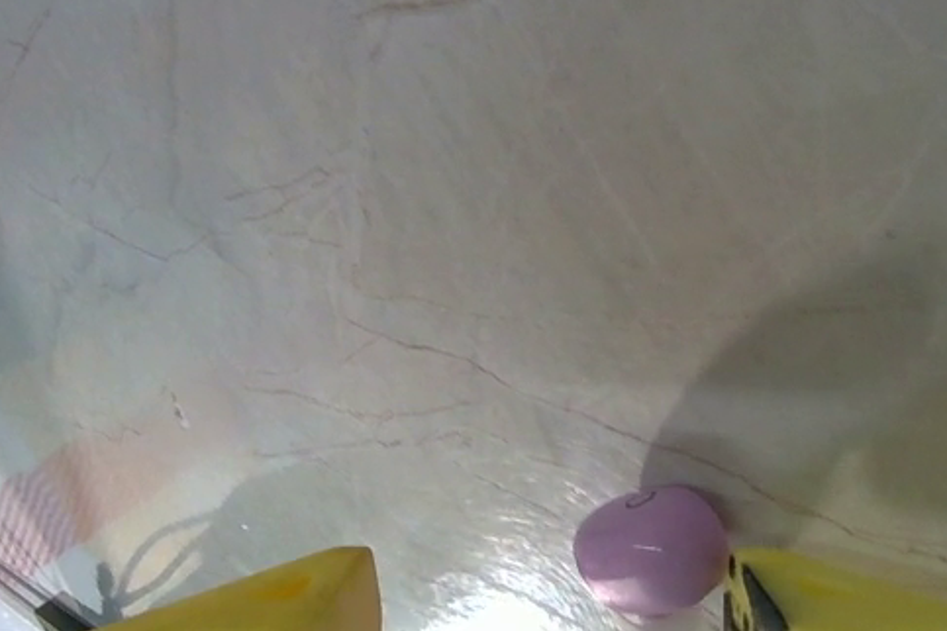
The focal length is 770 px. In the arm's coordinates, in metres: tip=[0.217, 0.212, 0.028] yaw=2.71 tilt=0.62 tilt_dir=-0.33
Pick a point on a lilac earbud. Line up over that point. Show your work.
Lilac earbud: at (649, 551)
Going straight down, the gripper lands at: (594, 535)
Error right in the picture ~ 0.008 m
Error up in the picture ~ 0.002 m
Picture right, in the arm's axes = (cos(yaw), sin(yaw)) = (cos(2.71), sin(2.71)) = (-0.908, 0.418)
Picture up, in the arm's axes = (-sin(yaw), cos(yaw)) = (-0.418, -0.908)
Move = error right * picture right + error up * picture up = 0.008 * (-0.908, 0.418) + 0.002 * (-0.418, -0.908) = (-0.008, 0.002) m
New position = tip + move = (0.217, 0.212) + (-0.008, 0.002) = (0.209, 0.214) m
Distance to move = sqrt((-0.008)**2 + 0.002**2) = 0.008 m
Already lined up (within 0.02 m)? 0.008 < 0.02, so yes
